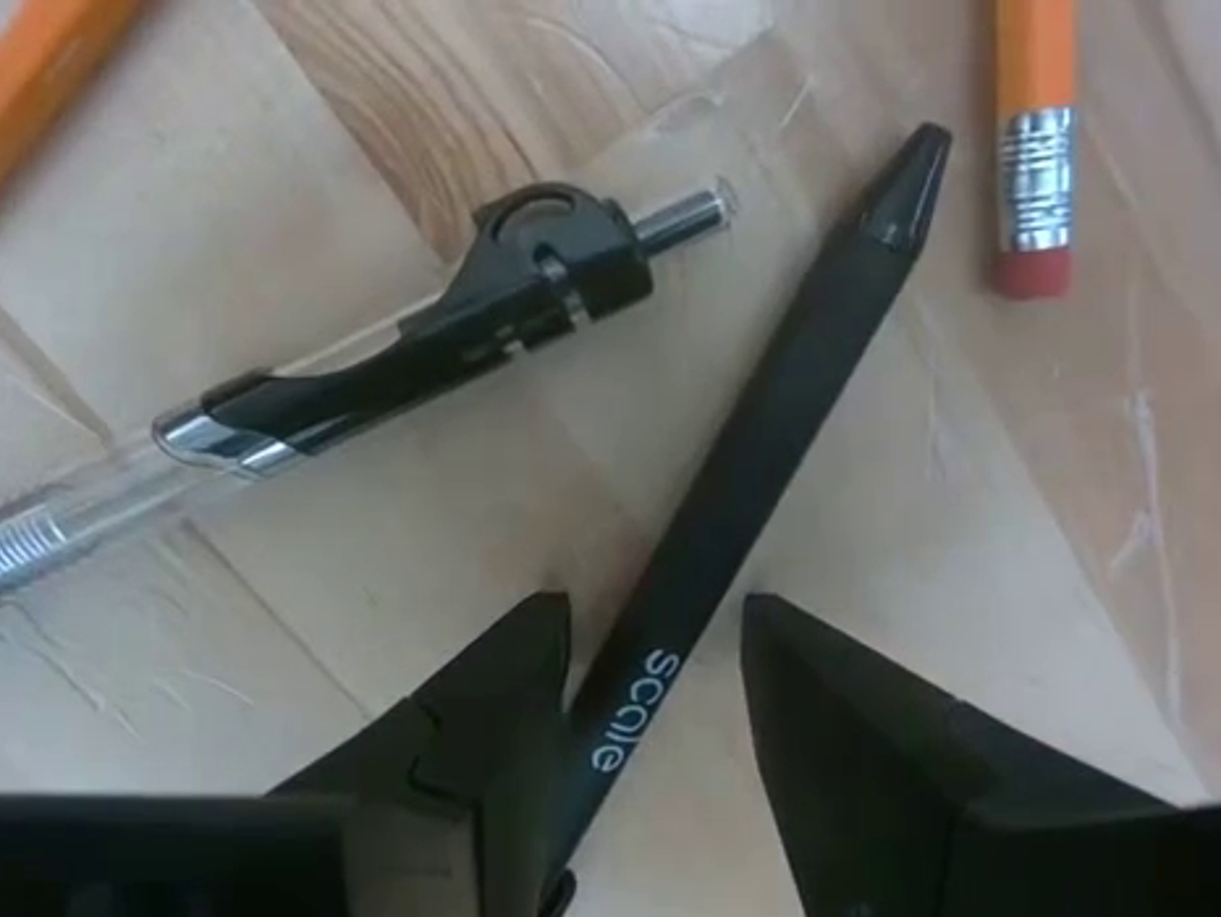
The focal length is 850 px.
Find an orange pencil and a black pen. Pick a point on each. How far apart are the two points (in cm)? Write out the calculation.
Orange pencil: pixel (40, 61), depth ≈ 8.2 cm
Black pen: pixel (873, 244), depth ≈ 8.9 cm
Offset across the image ≈ 8.5 cm
Depth offset = 8.9 - 8.2 = 0.7 cm
Straight-line distance = sqrt(offset across the image^2 + depth offset^2) = sqrt(8.5^2 + 0.7^2) = 8.5 cm
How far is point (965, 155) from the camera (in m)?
0.092
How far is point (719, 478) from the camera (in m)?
0.096
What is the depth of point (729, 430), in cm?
9.7
